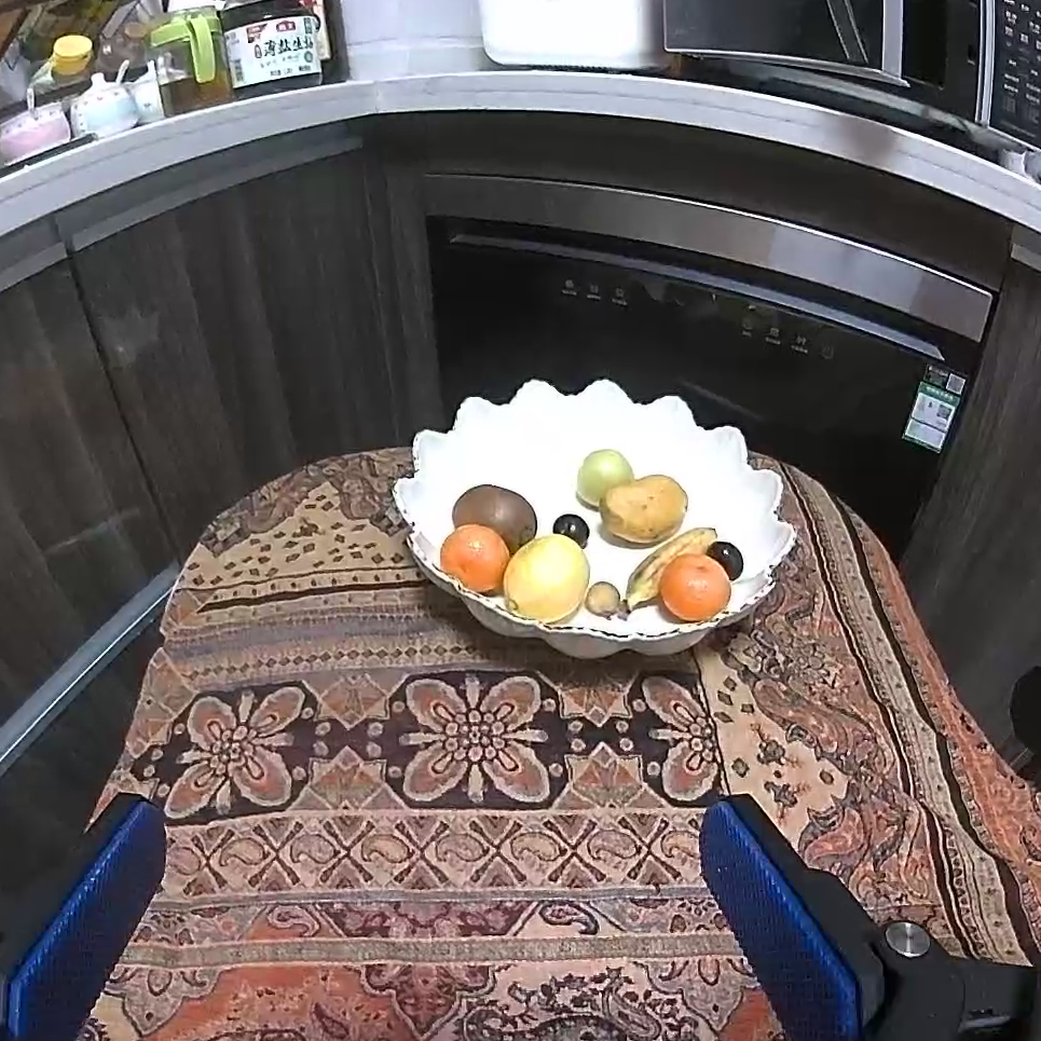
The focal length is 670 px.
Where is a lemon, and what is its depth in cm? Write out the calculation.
Position in the image: (545, 583)
Edge pixels: (529, 618), (565, 537)
Size in the image = sqrt((565 - 529)^2 + (618 - 537)^2) = 89 px
Actual size: about 5.8 cm
Depth = focal length * actual size / size in the image = 670 * 5.8 / 89 = 43.7 cm
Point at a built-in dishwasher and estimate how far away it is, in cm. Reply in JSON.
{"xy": [838, 348], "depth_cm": 50.3}
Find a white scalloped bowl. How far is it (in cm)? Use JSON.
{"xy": [533, 441], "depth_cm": 54.4}
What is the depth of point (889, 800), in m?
0.324
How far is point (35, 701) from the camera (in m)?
0.509
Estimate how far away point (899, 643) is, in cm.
41.0
